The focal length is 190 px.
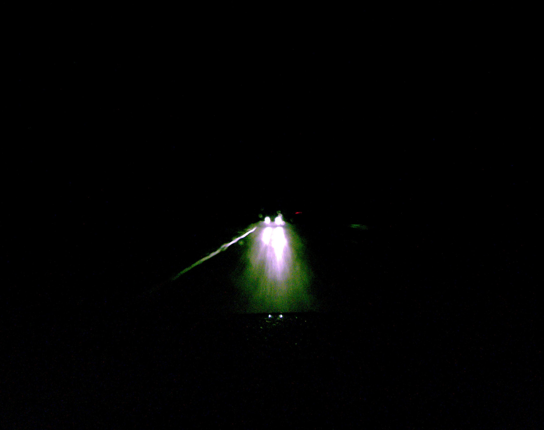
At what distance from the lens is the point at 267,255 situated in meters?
8.01

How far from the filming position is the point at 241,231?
17.2m

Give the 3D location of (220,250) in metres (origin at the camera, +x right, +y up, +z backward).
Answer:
(-2.49, -1.56, -9.01)

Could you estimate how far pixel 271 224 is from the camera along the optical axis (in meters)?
30.5

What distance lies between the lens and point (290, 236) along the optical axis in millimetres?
14243

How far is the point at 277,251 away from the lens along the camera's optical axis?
887cm

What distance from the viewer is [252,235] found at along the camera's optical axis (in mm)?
16009

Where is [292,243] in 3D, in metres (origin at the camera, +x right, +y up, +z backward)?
(1.13, -1.52, -10.97)

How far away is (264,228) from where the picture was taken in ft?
75.1

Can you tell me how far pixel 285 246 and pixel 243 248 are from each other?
2195 mm

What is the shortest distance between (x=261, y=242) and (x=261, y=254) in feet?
11.4

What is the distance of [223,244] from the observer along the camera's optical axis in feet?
34.4

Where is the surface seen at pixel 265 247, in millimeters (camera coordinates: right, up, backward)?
(-412, -1601, -10002)

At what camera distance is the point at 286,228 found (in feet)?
72.7
